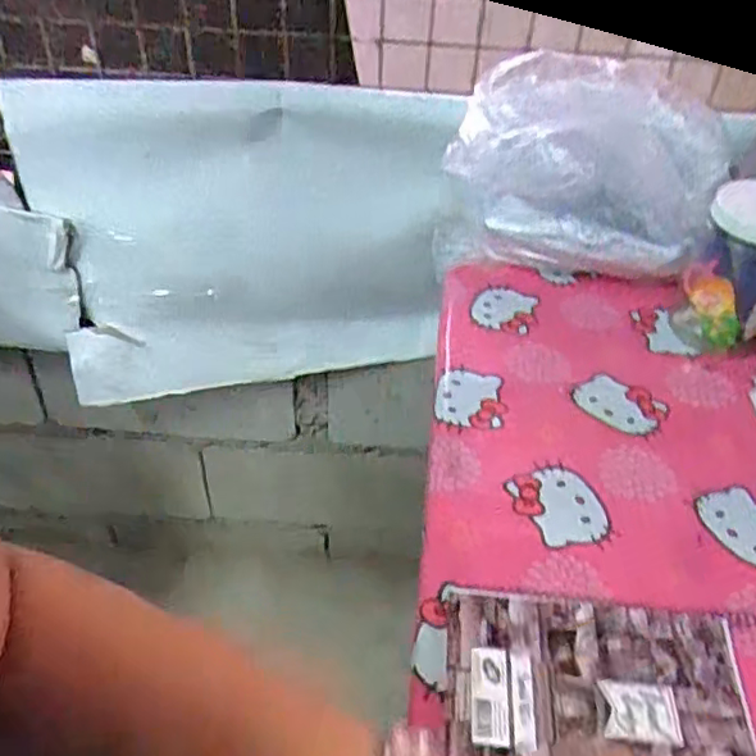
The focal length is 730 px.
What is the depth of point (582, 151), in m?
0.730
